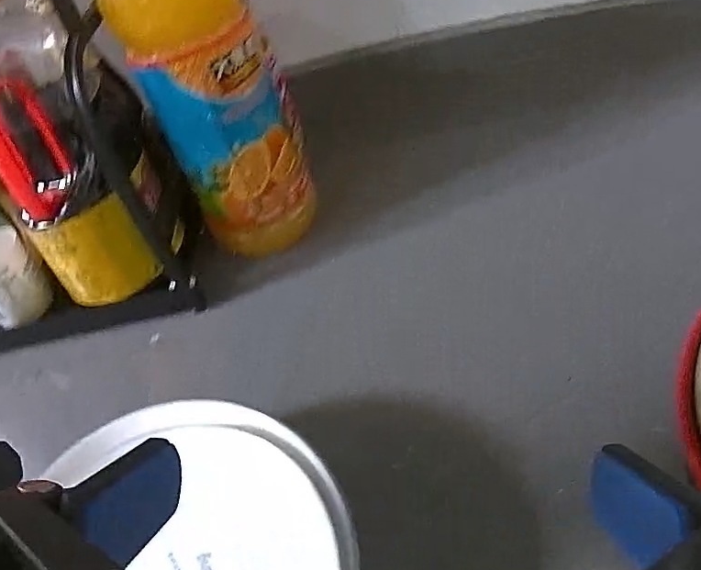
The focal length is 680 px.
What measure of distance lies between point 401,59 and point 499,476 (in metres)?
0.37

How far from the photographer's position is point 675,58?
0.54 metres

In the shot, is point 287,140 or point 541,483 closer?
point 541,483

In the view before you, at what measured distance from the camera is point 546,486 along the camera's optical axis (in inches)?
12.76

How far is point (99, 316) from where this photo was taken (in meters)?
0.48

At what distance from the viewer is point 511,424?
0.35m

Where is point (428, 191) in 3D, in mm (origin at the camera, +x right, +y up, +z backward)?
(57, 69, -498)

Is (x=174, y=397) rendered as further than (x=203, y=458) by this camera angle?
Yes

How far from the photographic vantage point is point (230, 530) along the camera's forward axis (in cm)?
32.9

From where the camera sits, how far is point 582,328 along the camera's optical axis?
38.2cm

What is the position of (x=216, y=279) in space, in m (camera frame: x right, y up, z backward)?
(-0.098, 0.004, -0.493)

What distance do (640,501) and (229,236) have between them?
40.8 centimetres

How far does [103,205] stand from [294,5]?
24.7 centimetres

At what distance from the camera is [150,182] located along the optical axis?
1.477 feet

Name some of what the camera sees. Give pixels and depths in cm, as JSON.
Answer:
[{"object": "orange juice bottle", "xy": [200, 73], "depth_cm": 38.1}]

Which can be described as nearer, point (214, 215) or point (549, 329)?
point (549, 329)

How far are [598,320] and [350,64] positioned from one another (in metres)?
0.32

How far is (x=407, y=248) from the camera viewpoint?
464 millimetres
